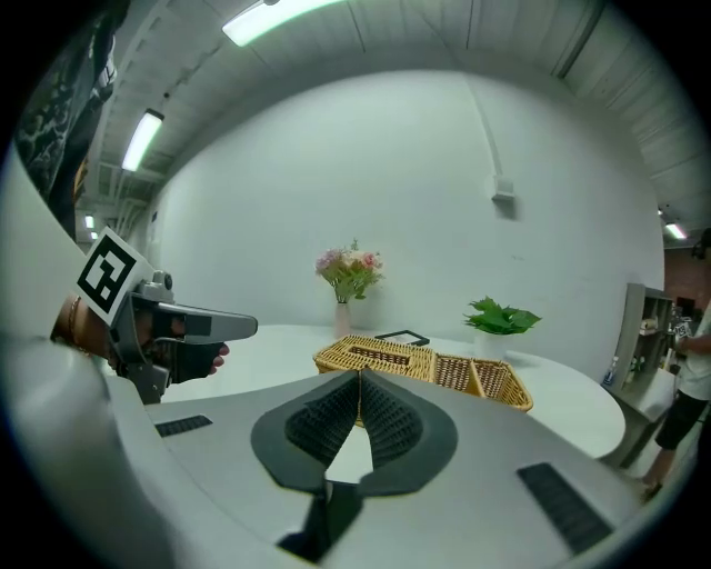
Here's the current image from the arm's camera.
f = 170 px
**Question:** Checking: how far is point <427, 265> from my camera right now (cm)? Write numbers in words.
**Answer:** sixty-two centimetres

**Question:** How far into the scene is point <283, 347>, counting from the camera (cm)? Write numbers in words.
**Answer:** forty-nine centimetres

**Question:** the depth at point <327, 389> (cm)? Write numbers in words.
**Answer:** eight centimetres

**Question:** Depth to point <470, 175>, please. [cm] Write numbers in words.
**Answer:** fifty-five centimetres

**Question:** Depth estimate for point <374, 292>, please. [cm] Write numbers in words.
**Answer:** sixty-eight centimetres

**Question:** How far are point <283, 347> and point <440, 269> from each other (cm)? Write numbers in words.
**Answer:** sixty-two centimetres

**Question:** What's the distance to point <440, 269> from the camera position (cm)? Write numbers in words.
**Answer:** sixty-one centimetres

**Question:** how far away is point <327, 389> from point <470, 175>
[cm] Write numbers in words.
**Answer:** eighty-five centimetres

